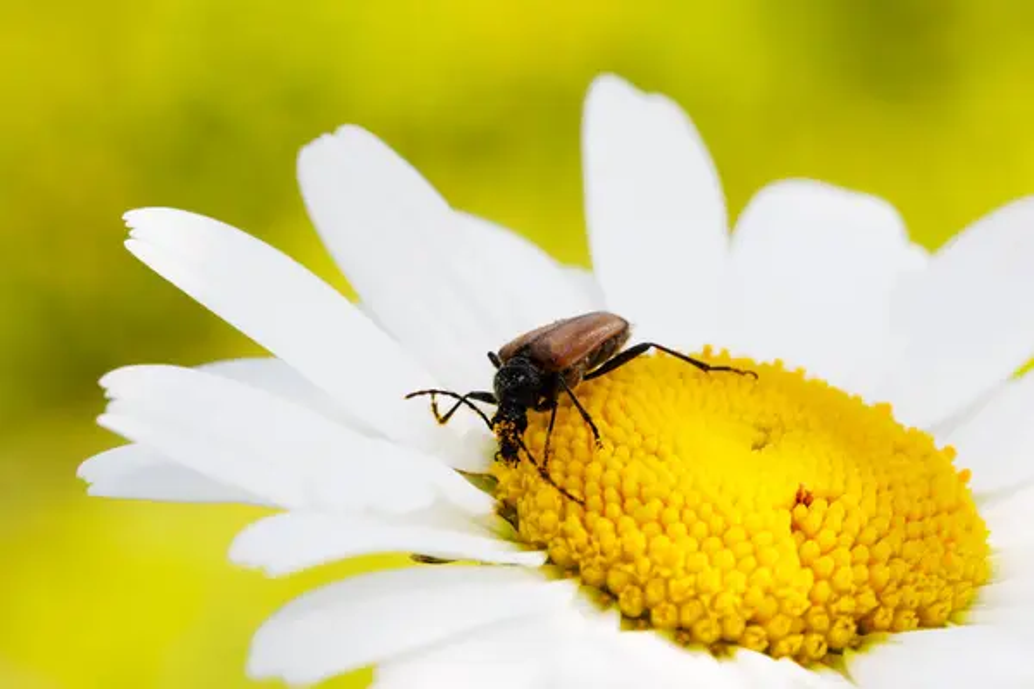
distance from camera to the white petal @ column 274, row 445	7.6 cm
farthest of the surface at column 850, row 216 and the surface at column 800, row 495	The surface at column 850, row 216
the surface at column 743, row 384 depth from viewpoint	9.0 cm
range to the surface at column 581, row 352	8.8 cm
